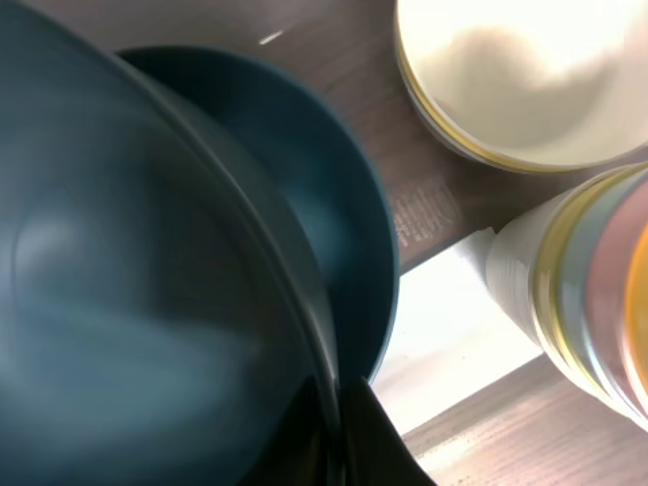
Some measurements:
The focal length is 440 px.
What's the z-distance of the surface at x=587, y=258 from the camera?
Roughly 5 inches.
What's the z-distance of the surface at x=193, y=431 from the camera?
Roughly 5 inches.
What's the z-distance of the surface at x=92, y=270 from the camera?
Roughly 5 inches.
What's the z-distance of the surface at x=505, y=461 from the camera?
Roughly 9 inches.
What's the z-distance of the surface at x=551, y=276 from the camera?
Roughly 5 inches.
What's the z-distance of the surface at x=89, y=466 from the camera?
Roughly 5 inches.
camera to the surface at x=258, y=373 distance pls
It's about 5 inches away.
